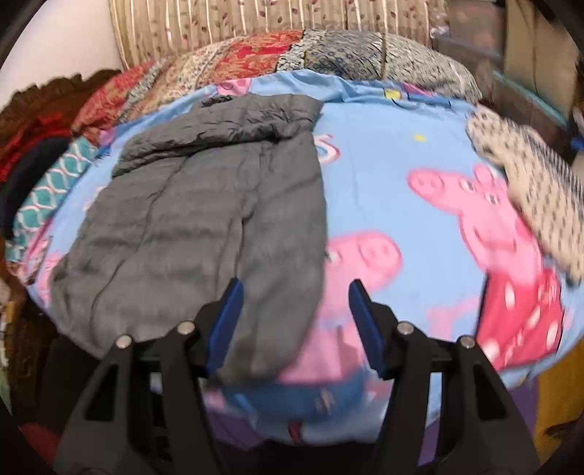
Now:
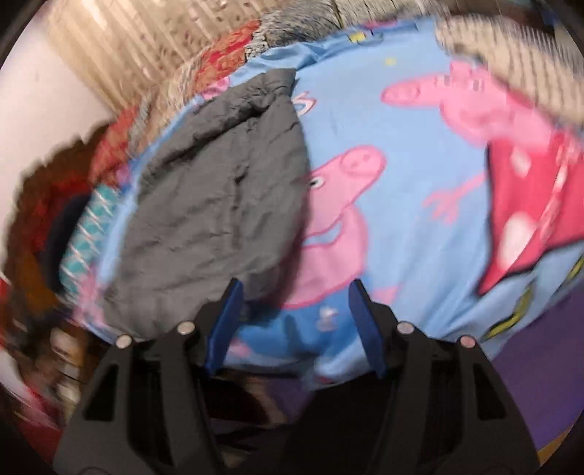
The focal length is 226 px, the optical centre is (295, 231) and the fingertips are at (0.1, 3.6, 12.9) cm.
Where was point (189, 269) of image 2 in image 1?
[165, 304]
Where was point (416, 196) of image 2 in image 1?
[421, 305]
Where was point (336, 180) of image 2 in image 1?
[352, 263]
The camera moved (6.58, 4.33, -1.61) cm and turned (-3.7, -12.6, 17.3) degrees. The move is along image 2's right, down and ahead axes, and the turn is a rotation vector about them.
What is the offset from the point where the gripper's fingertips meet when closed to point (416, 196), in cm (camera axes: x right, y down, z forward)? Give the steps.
Match in image 1: (421, 305)
Lens distortion: too large to triangulate
Estimated depth ≈ 16.3 cm
Right of the camera ≈ 9.9 cm
Down from the camera ≈ -2.8 cm
From the fingertips = (right, down, depth) - fingertips = (9.9, -2.8, 16.3) - (0.1, 3.6, 12.9) = (9.8, -6.4, 3.4) cm
Between the fingers? no
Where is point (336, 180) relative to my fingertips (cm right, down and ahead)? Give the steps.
Match in image 1: (352, 263)
Lens distortion: small
With the camera's turn undone = (352, 263) rotated by (3.7, 12.6, -17.3) degrees = (413, 223)
Disparity in x = 413 - 336 = 77 px
Pixels from centre = 413 - 295 = 118 px
Depth = (focal length × move right - pixels from centre × move ahead) / disparity = (226 × 6.58 - 118 × (-1.61)) / 77 = (1487.08 - (-189.98)) / 77 = 1677.06 / 77 = 21.8 cm
Right of the camera ≈ 4.1 cm
Down from the camera ≈ -5.0 cm
From the fingertips = (right, down, depth) - fingertips = (4.1, -5.0, 21.8) - (0.1, 3.6, 12.9) = (4.0, -8.6, 8.9) cm
Between the fingers? no
